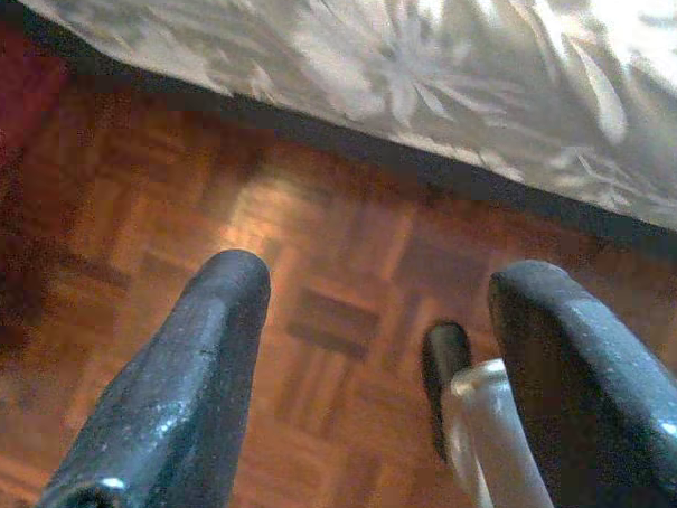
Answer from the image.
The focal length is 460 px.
Find the distance between the spot at (x=585, y=5) and the camera. (Unit: m) Leave out the unit.
Answer:
0.282
Which of the spot at (x=95, y=292) and the spot at (x=605, y=345) is the camera farther from?
Answer:
spot at (x=95, y=292)
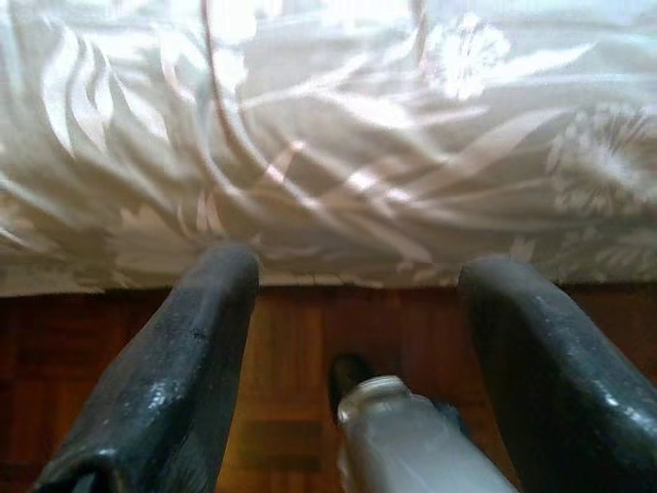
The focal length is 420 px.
Find the distance between the spot at (x=323, y=382) and the camera. (Unit: m) Leave out the unit.
Answer:
0.668
Which of the spot at (x=149, y=110) and the spot at (x=540, y=363) is the camera farther from?
Answer:
spot at (x=149, y=110)
